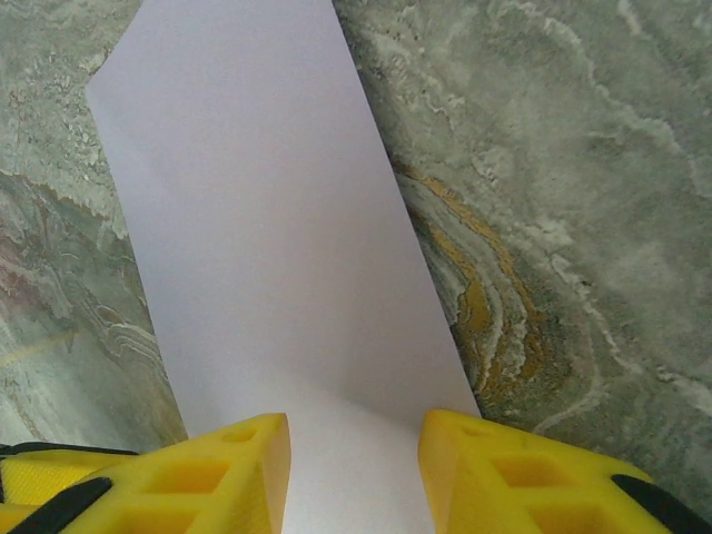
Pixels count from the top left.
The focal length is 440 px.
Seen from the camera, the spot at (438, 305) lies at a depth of 0.09 m.
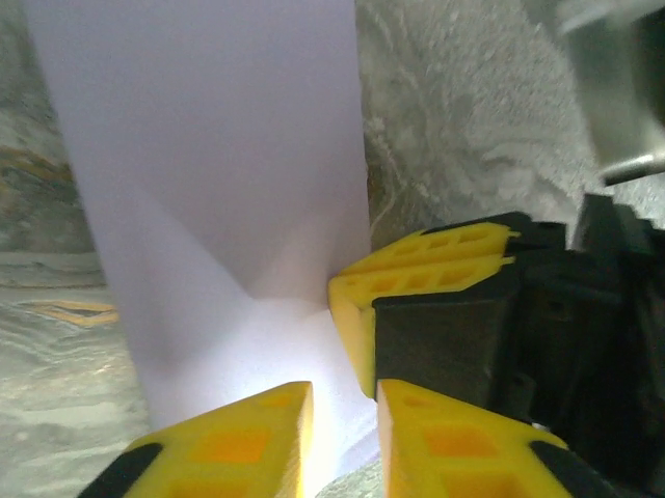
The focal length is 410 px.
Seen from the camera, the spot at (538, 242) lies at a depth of 0.12 m.
